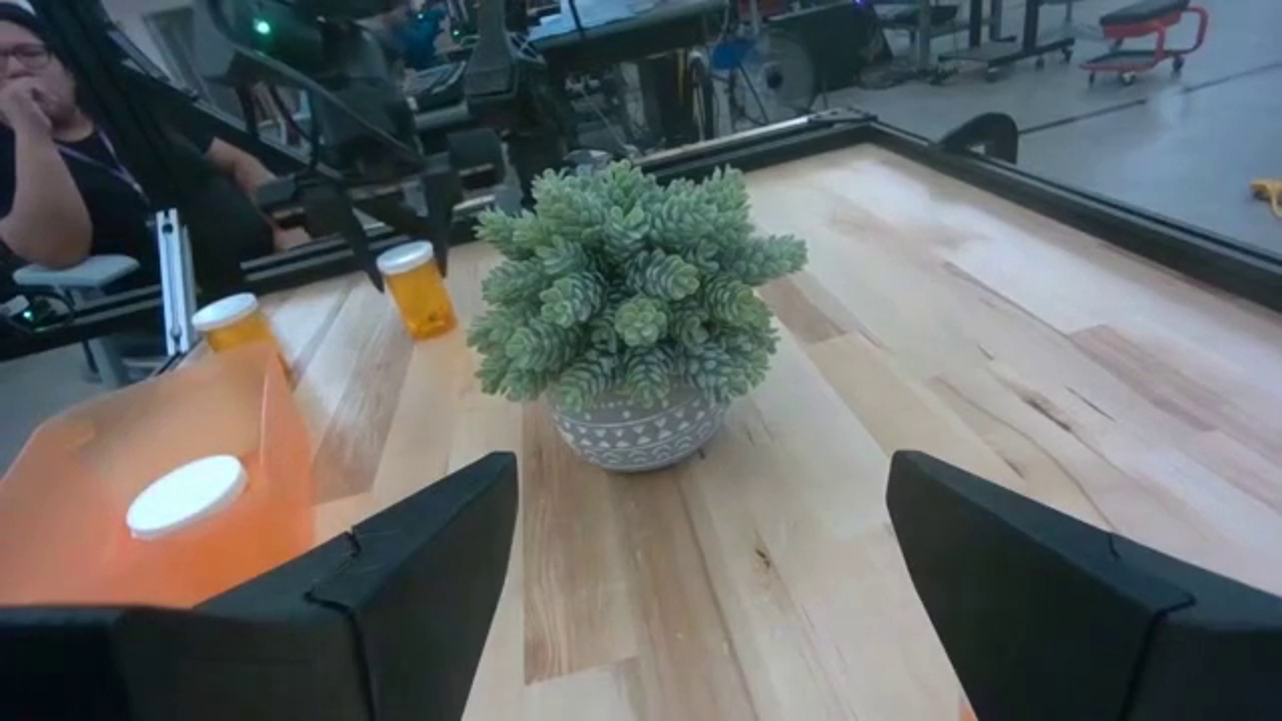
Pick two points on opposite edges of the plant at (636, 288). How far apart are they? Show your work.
Actual size ≈ 11.7 cm
Edge pixels: (487, 278), (755, 297)
Size in the image = √((755 - 487)² + (297 - 278)²) = 269 px
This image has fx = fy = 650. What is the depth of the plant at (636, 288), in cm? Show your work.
Depth = focal length × actual size / size in the image = 650 × 11.7 / 269 = 28.3 cm
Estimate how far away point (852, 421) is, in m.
0.329
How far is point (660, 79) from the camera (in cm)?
214.0
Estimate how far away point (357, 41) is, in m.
0.472
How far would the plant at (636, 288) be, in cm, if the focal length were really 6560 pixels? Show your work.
Depth = focal length × actual size / size in the image = 6560 × 11.7 / 269 = 285.3 cm
